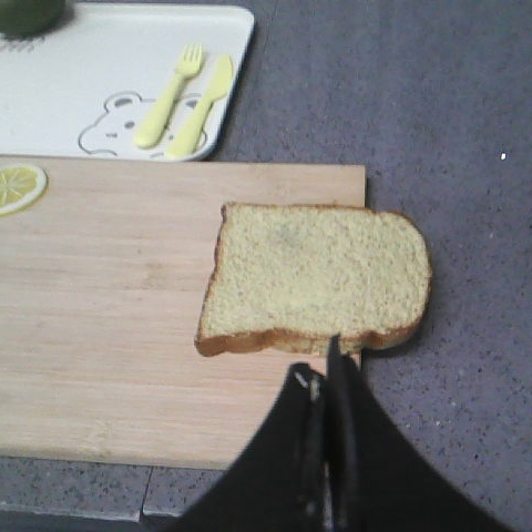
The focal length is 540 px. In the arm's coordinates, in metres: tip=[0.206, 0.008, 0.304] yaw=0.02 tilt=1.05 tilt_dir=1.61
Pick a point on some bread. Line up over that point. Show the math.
Bread: pixel (306, 274)
Spot straight below the gripper: below the image
Error right in the image ~ -0.017 m
Error up in the image ~ 0.163 m
Image right, in the arm's axes = (cos(yaw), sin(yaw)) = (cos(0.02), sin(0.02)) = (1.000, 0.020)
Image up, in the arm's axes = (-sin(yaw), cos(yaw)) = (-0.020, 1.000)
Move = error right * image right + error up * image up = -0.017 * (1.000, 0.020) + 0.163 * (-0.020, 1.000) = (-0.020, 0.163) m
New position = tip + move = (0.206, 0.008) + (-0.020, 0.163) = (0.186, 0.171) m
Length of the move = sqrt((-0.020)**2 + 0.163**2) = 0.164 m
Lined up to begin with (within 0.02 m)? 0.164 >= 0.02, so no
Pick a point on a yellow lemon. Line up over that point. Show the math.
Yellow lemon: pixel (8, 188)
Spot straight below the gripper: below the image
Error right in the image ~ -0.249 m
Error up in the image ~ 0.263 m
Image right, in the arm's axes = (cos(yaw), sin(yaw)) = (cos(0.02), sin(0.02)) = (1.000, 0.020)
Image up, in the arm's axes = (-sin(yaw), cos(yaw)) = (-0.020, 1.000)
Move = error right * image right + error up * image up = -0.249 * (1.000, 0.020) + 0.263 * (-0.020, 1.000) = (-0.254, 0.258) m
New position = tip + move = (0.206, 0.008) + (-0.254, 0.258) = (-0.048, 0.266) m
Length of the move = sqrt((-0.254)**2 + 0.258**2) = 0.362 m
Lined up to begin with (within 0.02 m)? 0.362 >= 0.02, so no
